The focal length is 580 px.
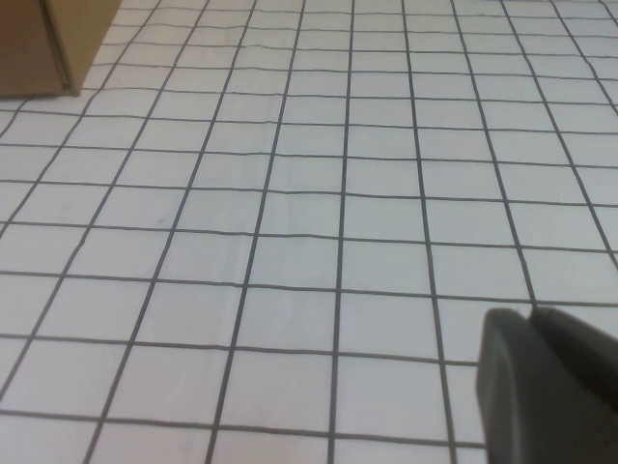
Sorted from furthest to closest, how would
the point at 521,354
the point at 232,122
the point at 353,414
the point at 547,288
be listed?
the point at 232,122
the point at 547,288
the point at 353,414
the point at 521,354

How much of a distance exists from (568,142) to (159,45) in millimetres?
330

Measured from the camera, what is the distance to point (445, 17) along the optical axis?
20.57 inches

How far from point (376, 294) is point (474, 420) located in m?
0.07

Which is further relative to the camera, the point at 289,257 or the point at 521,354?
the point at 289,257

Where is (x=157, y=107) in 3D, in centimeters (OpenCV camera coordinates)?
(-10.3, -9.4, 42.2)

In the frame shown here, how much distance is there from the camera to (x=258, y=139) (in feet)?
1.28

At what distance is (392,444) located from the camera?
8.98 inches

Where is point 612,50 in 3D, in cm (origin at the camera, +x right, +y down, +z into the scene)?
(24.8, -15.0, 46.8)

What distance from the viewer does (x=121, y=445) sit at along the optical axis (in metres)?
0.23

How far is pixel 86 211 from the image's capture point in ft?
1.11

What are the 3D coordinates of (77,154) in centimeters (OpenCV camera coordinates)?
(-14.5, -5.5, 38.2)

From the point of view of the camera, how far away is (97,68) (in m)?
0.47

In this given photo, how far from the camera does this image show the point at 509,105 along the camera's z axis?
1.347ft

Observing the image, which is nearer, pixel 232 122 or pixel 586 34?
pixel 232 122

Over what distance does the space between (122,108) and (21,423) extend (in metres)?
0.25

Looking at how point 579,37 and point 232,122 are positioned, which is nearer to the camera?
point 232,122

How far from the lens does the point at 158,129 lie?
0.40 m

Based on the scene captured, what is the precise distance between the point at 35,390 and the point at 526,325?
218mm

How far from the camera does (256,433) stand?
233mm

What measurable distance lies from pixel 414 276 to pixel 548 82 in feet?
0.76

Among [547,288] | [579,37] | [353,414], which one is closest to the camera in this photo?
[353,414]

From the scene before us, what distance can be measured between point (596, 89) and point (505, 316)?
381 millimetres
